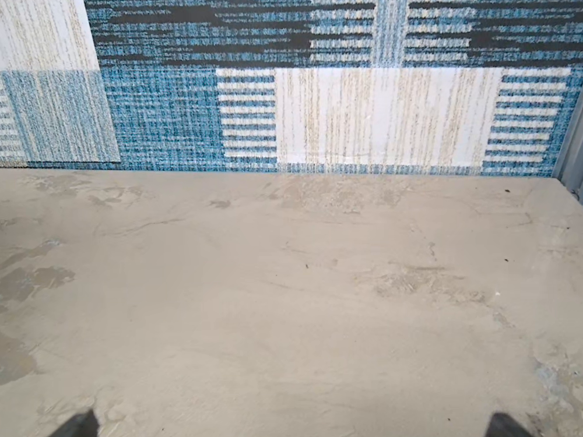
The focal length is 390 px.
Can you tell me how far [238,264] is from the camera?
33.5cm

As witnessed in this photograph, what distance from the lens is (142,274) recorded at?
32.8 centimetres

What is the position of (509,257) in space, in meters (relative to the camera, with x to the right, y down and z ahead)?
(0.186, 0.031, 0.338)

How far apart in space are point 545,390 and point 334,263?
0.537 ft

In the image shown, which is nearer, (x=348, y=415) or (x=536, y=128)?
(x=348, y=415)

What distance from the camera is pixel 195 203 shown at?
0.42m

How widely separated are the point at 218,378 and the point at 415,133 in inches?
14.06

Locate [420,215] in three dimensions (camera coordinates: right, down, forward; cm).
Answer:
(12.8, -0.2, 39.0)

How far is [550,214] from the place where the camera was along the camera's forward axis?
389 millimetres

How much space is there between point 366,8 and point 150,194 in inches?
11.82

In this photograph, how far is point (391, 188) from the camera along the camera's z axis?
434 millimetres

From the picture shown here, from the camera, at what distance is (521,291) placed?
305 millimetres

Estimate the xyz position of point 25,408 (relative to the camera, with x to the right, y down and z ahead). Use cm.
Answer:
(-15.7, 10.6, 23.2)

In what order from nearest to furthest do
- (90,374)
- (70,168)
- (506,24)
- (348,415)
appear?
(348,415) → (90,374) → (506,24) → (70,168)

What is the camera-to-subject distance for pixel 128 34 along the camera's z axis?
44.8 centimetres

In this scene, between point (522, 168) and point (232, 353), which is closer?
point (232, 353)

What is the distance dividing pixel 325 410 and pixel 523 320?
0.16m

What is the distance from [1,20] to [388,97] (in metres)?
0.45

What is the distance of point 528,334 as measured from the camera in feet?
0.89

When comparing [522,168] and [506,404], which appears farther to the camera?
[522,168]

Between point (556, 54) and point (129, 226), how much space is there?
0.48m

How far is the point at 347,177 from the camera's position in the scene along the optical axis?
17.99 inches

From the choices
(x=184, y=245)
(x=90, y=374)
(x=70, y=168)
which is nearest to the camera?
(x=90, y=374)
